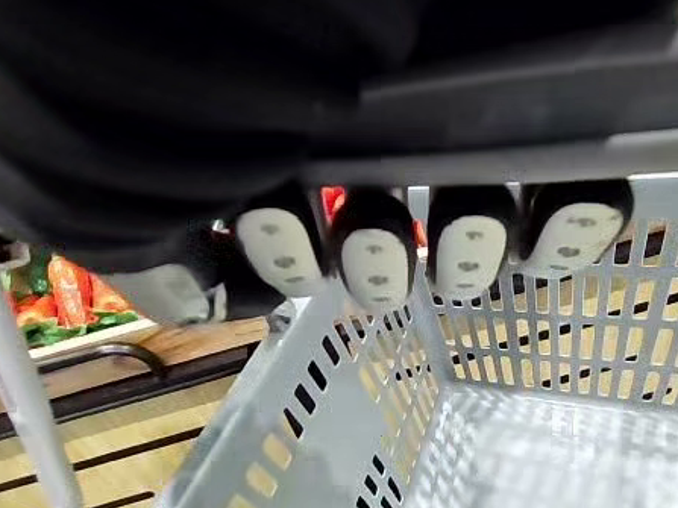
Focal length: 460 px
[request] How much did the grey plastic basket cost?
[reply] The photo doesn't show what the basket cost, so I can't tell.
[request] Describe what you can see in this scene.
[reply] A black robotic hand with pale fingertip pads reaches over a grey plastic basket with slotted sides. Behind and below it are light wooden surfaces with dark gaps. On the left, some red-orange items sit with green leaves near a curved black handle.
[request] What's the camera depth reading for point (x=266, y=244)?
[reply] 87 mm
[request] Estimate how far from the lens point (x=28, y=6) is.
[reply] 48 mm
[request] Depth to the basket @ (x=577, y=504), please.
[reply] 288 mm
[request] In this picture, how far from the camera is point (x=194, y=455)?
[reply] 165 mm
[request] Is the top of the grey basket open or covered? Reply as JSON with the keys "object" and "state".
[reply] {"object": "grey basket", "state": "open"}
